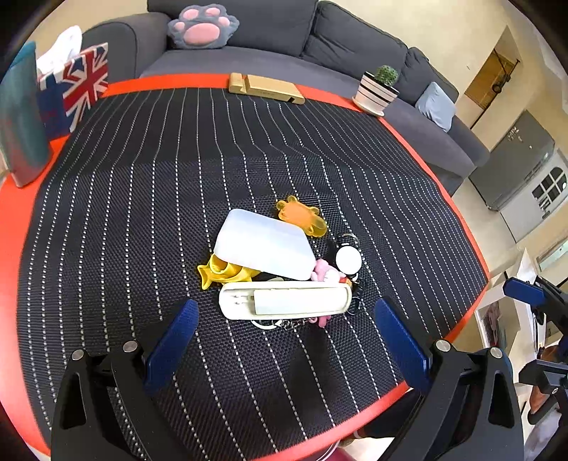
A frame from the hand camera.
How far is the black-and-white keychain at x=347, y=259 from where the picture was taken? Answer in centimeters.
Roughly 16.0 cm from the viewpoint.

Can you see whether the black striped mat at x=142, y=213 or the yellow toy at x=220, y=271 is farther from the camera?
The black striped mat is more distant.

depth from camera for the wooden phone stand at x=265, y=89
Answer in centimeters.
Approximately 28.4 cm.

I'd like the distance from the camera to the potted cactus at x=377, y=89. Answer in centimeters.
36.2 cm, roughly.

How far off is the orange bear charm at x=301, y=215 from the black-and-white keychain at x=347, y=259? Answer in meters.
Approximately 0.049 m.

